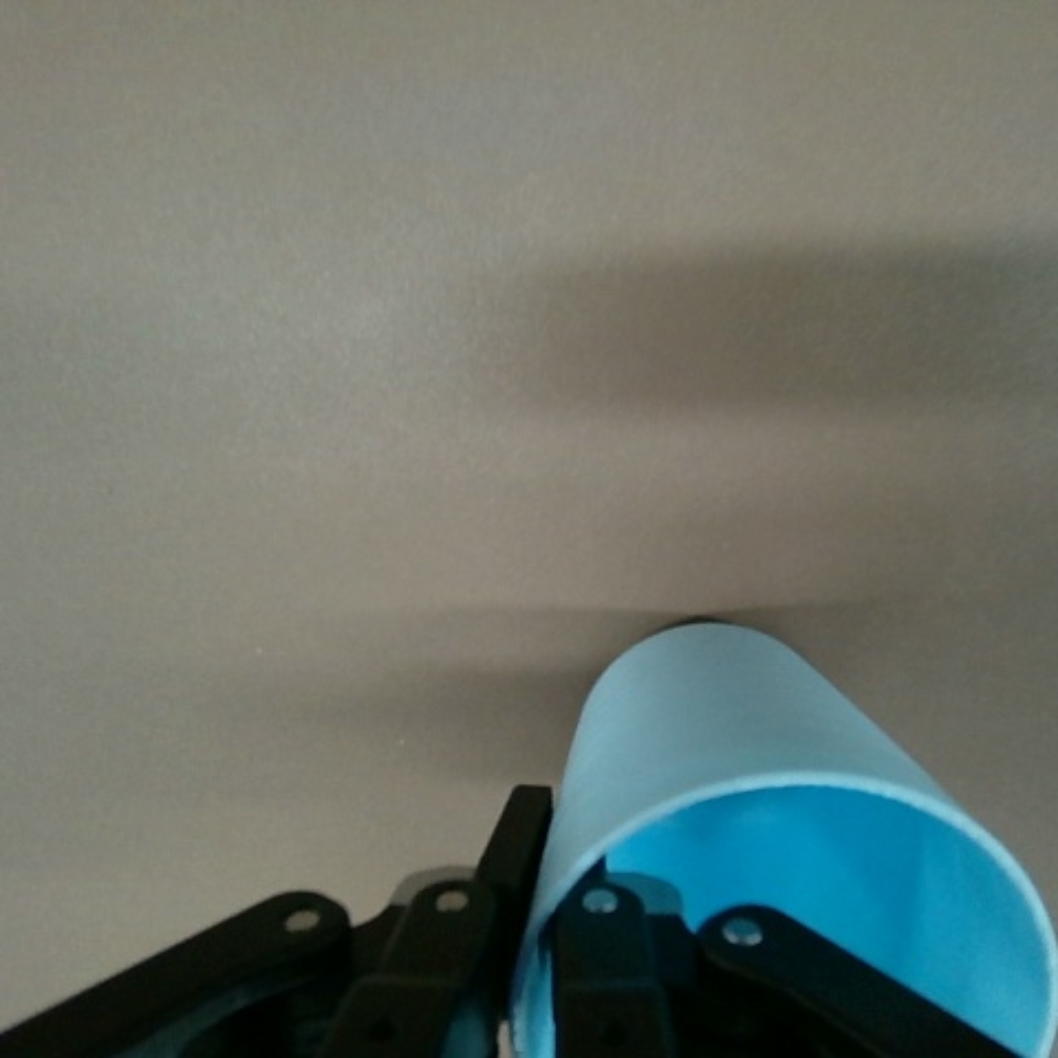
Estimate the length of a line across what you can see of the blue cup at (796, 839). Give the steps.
True size ≈ 6.4 cm
Opposite edges: (549, 841), (992, 839)
Apparent size = √((992 − 549)² + (841 − 839)²) = 443 px
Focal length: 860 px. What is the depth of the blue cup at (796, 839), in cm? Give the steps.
Distance from the camera = focal length × true size ÷ apparent size = 860 × 6.4 ÷ 443 = 12.4 cm
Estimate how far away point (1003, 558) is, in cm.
18.3
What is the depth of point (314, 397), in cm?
18.4
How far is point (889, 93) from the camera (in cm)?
16.3
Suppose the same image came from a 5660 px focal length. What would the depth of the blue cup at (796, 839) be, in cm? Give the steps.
Distance from the camera = focal length × true size ÷ apparent size = 5660 × 6.4 ÷ 443 = 81.8 cm
